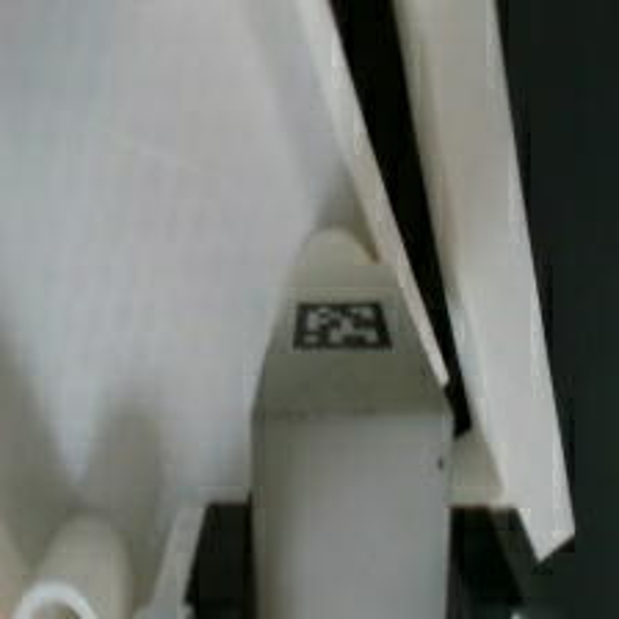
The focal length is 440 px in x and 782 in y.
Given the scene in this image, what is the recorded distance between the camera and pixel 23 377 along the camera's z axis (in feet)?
0.54

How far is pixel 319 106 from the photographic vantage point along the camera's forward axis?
153 millimetres

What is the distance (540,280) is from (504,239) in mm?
43

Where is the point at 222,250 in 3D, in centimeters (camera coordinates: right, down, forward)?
(-3.3, -1.1, 15.9)

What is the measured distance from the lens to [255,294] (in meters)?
0.16

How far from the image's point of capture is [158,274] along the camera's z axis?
0.16 metres

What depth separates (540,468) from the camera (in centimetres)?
14.4

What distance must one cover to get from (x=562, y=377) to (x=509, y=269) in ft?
0.19

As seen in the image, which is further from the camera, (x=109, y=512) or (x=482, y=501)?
(x=109, y=512)

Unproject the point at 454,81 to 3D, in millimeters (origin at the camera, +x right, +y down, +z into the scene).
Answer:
(40, -36, 126)

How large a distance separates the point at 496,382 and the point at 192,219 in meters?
0.11

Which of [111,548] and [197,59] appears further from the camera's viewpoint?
[111,548]

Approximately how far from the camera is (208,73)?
15.1cm

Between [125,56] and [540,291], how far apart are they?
0.16 m

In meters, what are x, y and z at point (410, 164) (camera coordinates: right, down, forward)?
(0.035, -0.028, 0.157)

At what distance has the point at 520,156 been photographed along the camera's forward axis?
158 mm

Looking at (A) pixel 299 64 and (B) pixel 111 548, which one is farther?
(B) pixel 111 548

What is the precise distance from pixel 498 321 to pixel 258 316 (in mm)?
83

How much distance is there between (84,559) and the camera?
0.16 m

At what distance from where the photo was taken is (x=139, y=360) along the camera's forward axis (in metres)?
0.17

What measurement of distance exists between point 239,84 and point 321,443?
10.4 centimetres
